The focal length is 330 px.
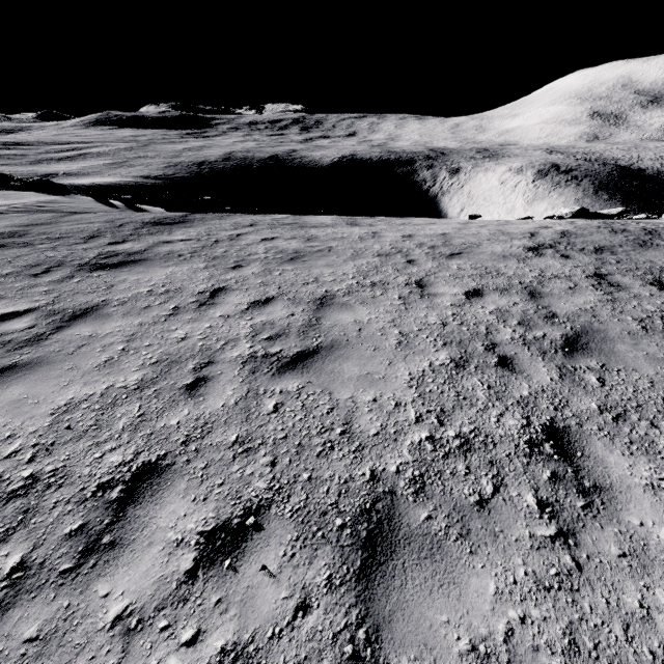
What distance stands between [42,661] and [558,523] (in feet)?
12.1

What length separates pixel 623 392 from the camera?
4082mm

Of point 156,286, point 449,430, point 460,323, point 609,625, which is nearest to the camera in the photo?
point 609,625

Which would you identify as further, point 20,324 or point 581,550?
point 20,324

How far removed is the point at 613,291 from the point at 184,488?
8219mm

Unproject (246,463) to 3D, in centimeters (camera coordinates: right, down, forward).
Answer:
(-82, 126, 319)

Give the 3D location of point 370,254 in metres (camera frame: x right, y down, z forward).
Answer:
(1.00, -1.98, 8.49)

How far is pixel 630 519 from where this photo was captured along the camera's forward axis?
2760 millimetres

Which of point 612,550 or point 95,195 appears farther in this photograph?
point 95,195

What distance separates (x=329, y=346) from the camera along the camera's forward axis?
491 cm

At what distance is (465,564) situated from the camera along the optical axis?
2.46 m

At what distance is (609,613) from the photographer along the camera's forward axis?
7.28 feet

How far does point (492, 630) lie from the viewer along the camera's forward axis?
2141 mm

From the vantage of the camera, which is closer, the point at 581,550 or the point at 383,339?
the point at 581,550

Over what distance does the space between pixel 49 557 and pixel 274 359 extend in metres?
2.82

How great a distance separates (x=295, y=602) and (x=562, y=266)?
8.74 m

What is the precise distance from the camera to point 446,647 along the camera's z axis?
6.78 ft

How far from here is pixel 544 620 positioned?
2.18m

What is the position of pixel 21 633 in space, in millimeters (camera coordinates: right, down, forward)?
(-1972, 1913, 2107)

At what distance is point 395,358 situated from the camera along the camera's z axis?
15.3 ft

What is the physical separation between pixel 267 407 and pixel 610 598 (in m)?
3.23

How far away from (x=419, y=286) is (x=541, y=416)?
11.9ft

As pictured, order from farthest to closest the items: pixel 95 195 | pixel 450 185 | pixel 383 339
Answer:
1. pixel 450 185
2. pixel 95 195
3. pixel 383 339
